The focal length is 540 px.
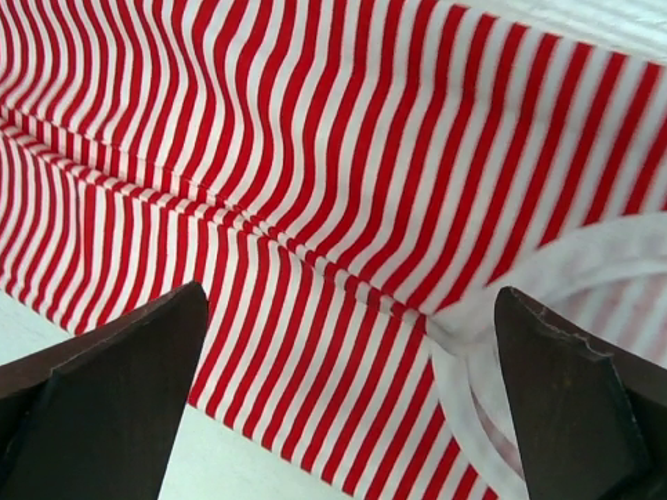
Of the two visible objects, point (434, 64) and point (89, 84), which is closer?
point (434, 64)

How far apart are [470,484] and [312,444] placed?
7.0cm

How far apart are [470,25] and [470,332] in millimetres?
106

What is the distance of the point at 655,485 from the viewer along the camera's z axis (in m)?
0.07

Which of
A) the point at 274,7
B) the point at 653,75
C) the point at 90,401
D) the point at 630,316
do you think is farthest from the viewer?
the point at 274,7

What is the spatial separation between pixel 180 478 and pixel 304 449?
0.275ft

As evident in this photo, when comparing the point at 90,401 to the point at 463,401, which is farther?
the point at 463,401

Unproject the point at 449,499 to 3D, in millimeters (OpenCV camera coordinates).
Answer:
(48, 102, 219)

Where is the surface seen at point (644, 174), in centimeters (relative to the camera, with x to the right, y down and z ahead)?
(9.6, -2.3, 15.9)

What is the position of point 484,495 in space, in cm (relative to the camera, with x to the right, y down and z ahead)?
(6.0, 9.7, 21.1)

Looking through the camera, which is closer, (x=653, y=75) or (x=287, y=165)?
(x=653, y=75)

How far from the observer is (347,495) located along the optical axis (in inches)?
9.50

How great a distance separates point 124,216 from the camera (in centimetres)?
25.4

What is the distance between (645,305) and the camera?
168mm

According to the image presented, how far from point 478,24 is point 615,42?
1.64 inches

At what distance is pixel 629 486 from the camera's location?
7.2 cm

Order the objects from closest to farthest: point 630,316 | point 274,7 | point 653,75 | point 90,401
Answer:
1. point 90,401
2. point 653,75
3. point 630,316
4. point 274,7

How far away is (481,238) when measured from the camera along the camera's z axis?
186 mm

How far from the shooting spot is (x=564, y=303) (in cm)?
17.9

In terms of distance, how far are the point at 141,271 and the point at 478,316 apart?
157 millimetres

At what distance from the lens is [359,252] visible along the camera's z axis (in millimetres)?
208

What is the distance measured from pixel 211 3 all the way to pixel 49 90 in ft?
0.33

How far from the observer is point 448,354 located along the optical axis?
0.20m
